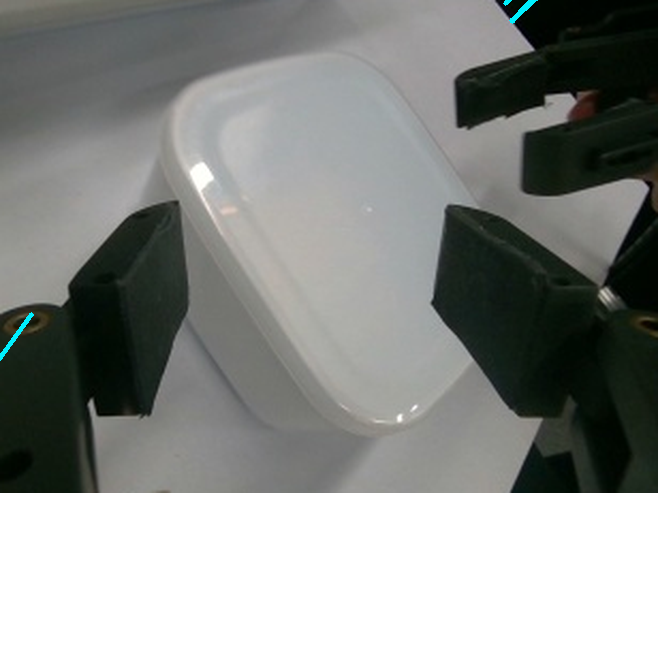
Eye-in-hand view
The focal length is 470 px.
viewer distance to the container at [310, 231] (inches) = 6
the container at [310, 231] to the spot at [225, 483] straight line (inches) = 4
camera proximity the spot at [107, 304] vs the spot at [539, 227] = spot at [107, 304]
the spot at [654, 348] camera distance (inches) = 3
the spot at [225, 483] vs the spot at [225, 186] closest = spot at [225, 186]
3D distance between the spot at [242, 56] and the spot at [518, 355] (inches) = 9
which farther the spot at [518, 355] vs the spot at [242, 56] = spot at [242, 56]
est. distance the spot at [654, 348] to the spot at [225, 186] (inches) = 4
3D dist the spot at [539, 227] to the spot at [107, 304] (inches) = 13
